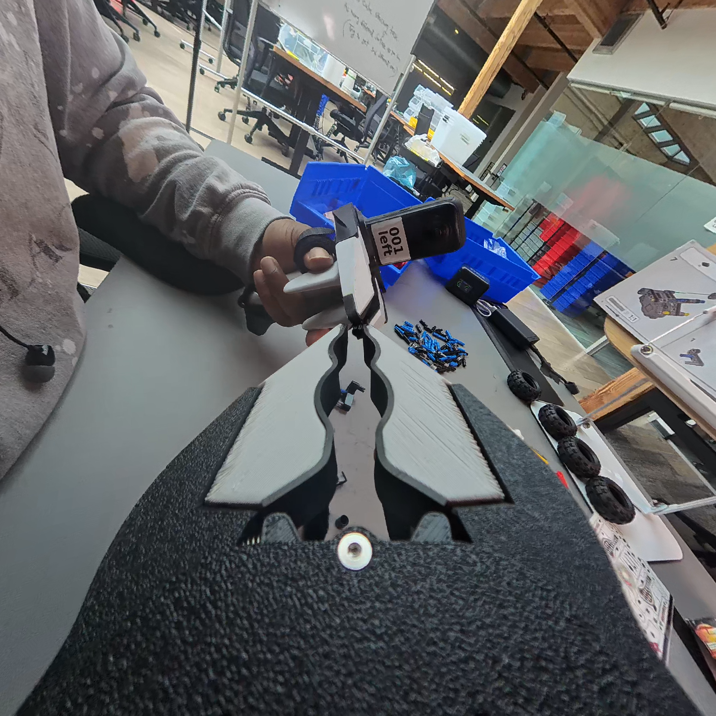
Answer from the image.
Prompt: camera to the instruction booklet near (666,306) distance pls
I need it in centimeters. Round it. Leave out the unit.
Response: 38

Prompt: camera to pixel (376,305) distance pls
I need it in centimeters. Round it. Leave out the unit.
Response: 18

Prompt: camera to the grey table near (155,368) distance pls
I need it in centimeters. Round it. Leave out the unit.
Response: 23

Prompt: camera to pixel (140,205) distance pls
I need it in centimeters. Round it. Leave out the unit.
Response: 30

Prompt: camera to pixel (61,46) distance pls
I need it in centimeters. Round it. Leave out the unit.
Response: 22

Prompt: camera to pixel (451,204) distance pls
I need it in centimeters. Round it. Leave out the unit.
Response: 25

